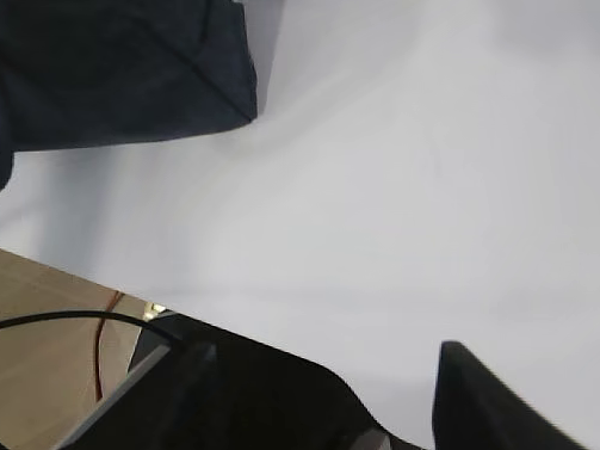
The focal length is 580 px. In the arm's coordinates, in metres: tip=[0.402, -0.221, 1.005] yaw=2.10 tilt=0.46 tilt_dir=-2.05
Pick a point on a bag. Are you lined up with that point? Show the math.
Bag: pixel (100, 68)
Going straight down, the gripper lands at: (417, 288)
Error right in the picture: about -0.135 m
Error up in the picture: about 0.109 m
Picture right, in the arm's axes = (cos(yaw), sin(yaw)) = (cos(2.10), sin(2.10)) = (-0.505, 0.863)
Picture up, in the arm's axes = (-sin(yaw), cos(yaw)) = (-0.863, -0.505)
Move = error right * picture right + error up * picture up = -0.135 * (-0.505, 0.863) + 0.109 * (-0.863, -0.505) = (-0.026, -0.172) m
Target = tip + move = (0.402, -0.221) + (-0.026, -0.172) = (0.376, -0.393) m
Length of the move = sqrt((-0.026)^2 + (-0.172)^2) = 0.174 m
Lined up (within 0.02 m)? 0.174 >= 0.02, so no
